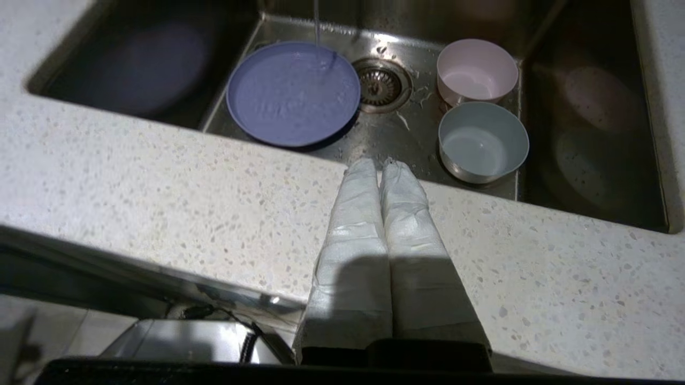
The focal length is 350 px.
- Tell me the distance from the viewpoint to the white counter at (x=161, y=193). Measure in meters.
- About 0.241m from the camera.
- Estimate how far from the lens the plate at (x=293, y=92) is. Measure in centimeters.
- Around 54.4cm.
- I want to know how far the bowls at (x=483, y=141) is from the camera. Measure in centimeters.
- Somewhere near 51.6cm.
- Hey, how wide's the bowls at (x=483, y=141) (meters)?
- It measures about 0.122m.
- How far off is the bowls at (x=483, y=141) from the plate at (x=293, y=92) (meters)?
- roughly 0.300m
